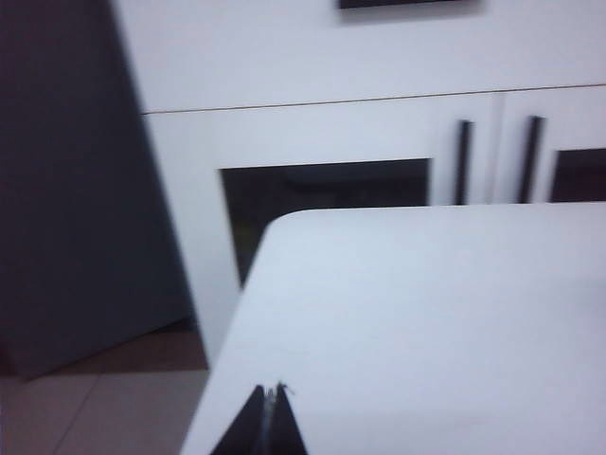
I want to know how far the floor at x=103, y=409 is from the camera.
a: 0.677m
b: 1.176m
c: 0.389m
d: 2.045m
b: 1.176m
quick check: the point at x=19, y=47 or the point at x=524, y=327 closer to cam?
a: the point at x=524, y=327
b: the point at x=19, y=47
a: the point at x=524, y=327
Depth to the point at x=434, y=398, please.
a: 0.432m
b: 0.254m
b: 0.254m
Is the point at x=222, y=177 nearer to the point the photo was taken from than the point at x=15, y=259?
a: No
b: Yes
b: Yes
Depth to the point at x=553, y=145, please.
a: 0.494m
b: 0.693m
a: 0.494m
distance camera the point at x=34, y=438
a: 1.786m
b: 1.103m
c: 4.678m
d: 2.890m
b: 1.103m
